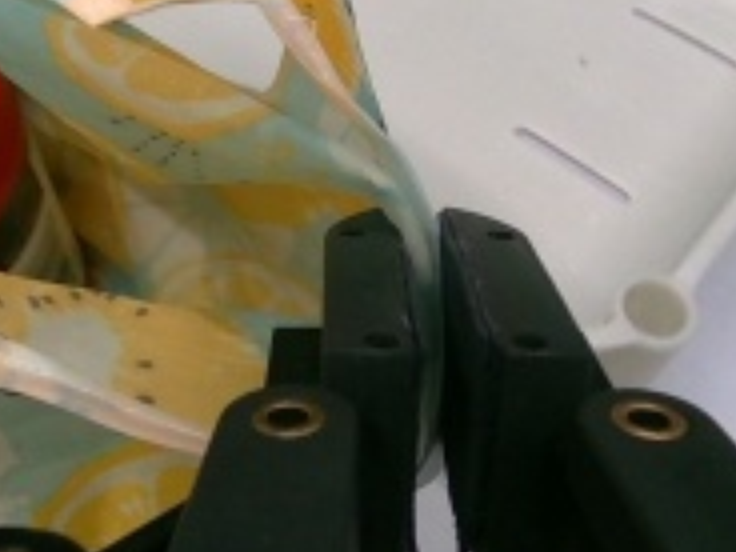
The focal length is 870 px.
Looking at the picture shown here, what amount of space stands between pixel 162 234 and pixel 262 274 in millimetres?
41

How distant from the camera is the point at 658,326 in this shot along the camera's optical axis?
0.552ft

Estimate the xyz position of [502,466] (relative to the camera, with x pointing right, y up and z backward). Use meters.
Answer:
(0.012, -0.017, -0.078)

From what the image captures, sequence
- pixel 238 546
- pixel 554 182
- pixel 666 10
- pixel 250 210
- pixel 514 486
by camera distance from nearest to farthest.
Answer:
pixel 238 546 → pixel 514 486 → pixel 250 210 → pixel 554 182 → pixel 666 10

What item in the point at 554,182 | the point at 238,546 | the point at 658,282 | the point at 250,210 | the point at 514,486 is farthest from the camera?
the point at 554,182

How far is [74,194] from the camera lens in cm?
16.9

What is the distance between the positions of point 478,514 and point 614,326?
9.2cm

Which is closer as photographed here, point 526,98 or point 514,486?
point 514,486

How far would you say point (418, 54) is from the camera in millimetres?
249

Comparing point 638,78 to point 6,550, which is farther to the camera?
point 638,78

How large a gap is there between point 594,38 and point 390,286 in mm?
195

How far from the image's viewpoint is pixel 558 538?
78mm

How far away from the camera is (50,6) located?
9.8cm

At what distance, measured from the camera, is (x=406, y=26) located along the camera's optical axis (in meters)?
0.255

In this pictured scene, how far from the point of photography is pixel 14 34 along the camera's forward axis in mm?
104

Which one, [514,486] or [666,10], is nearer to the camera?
[514,486]

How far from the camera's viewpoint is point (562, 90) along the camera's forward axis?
245 millimetres

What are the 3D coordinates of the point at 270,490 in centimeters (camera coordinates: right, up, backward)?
(-0.7, -1.5, -6.2)

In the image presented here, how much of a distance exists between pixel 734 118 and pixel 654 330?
0.335ft

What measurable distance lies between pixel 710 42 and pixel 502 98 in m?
0.068

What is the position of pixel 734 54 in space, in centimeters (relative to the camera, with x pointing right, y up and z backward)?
(10.7, 6.5, -25.5)

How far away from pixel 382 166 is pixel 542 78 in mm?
163

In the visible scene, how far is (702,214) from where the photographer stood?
224 mm
